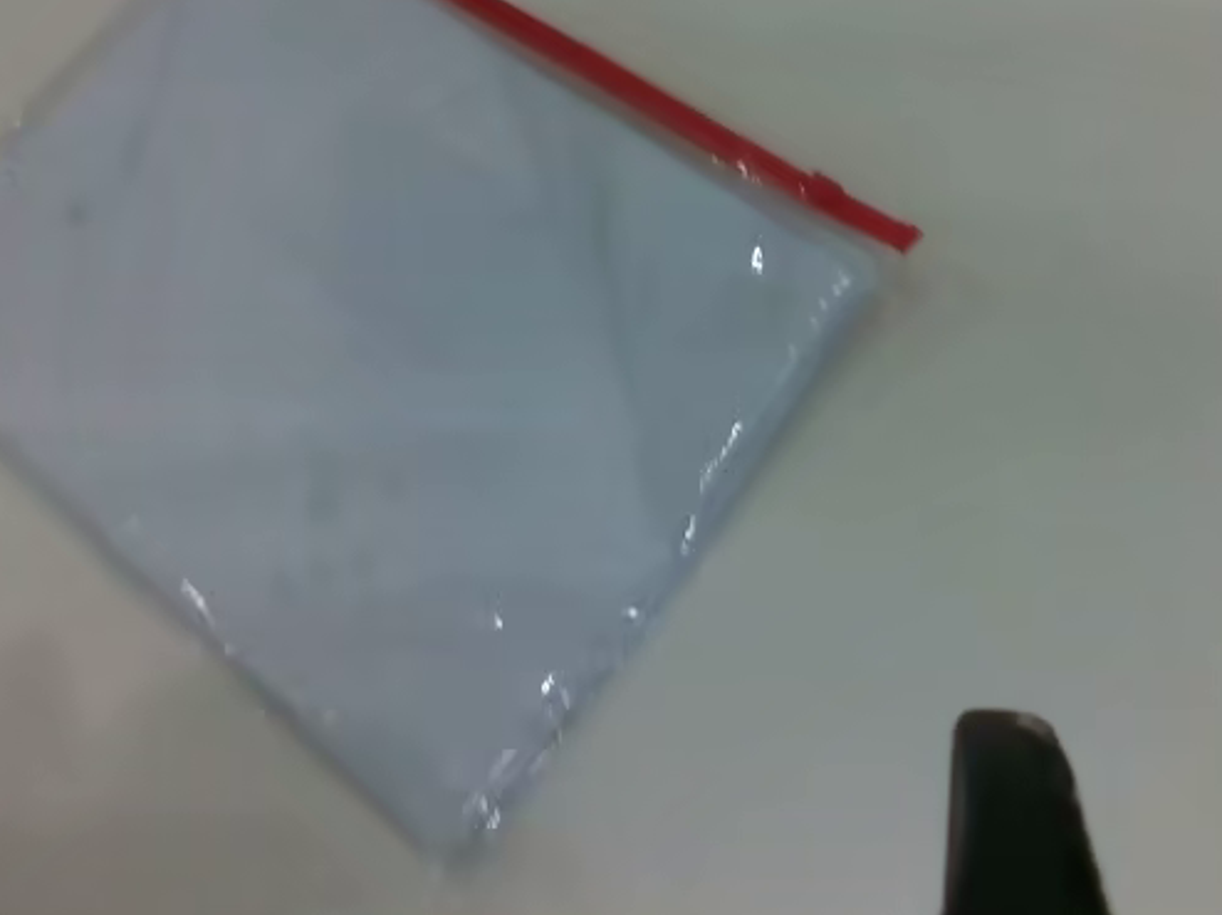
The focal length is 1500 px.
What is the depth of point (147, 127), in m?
0.559
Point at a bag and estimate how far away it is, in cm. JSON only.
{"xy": [394, 419], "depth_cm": 49.5}
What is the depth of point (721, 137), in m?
0.510
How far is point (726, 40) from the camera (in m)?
0.526
